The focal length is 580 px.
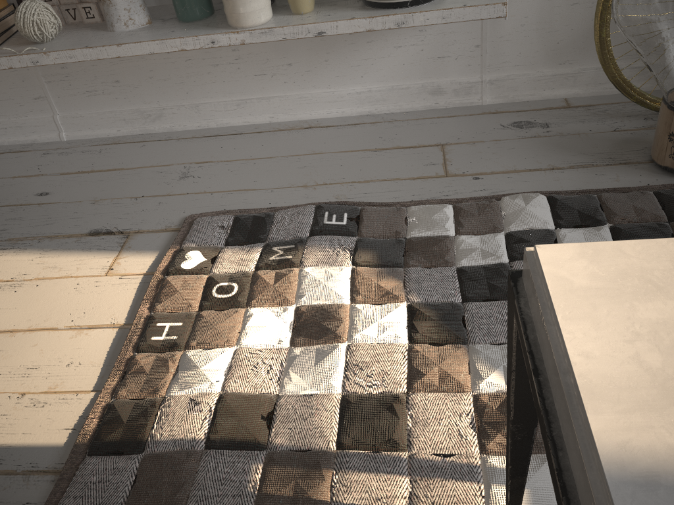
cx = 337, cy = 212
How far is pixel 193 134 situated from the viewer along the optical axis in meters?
1.86

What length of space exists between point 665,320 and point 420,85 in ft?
4.68

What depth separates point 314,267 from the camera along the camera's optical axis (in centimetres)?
123

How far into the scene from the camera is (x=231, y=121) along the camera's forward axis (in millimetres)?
1859

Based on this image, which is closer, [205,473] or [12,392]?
[205,473]

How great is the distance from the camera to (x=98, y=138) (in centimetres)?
193

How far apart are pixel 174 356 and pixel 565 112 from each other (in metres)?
1.24

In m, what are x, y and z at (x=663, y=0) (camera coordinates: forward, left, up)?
(1.12, -0.62, 0.41)

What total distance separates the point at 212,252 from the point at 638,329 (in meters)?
1.04

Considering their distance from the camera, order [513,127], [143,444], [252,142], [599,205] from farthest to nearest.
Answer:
[252,142] → [513,127] → [599,205] → [143,444]

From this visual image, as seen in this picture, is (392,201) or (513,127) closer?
(392,201)

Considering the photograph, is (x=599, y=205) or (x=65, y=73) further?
(x=65, y=73)

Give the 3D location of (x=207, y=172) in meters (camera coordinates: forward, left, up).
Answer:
(1.65, 0.37, 0.11)

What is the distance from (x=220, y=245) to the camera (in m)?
1.34

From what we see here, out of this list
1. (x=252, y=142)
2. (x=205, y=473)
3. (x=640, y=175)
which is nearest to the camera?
(x=205, y=473)

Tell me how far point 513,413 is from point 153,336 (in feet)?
2.50

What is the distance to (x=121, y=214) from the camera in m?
1.53

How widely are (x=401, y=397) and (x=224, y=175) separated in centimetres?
90

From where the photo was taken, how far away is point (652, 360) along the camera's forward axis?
38 centimetres

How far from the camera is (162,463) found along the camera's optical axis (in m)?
0.90

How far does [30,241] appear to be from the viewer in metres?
1.49

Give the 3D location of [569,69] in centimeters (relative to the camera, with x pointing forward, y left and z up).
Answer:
(170, -68, 42)

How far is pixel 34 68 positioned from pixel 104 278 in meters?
0.88
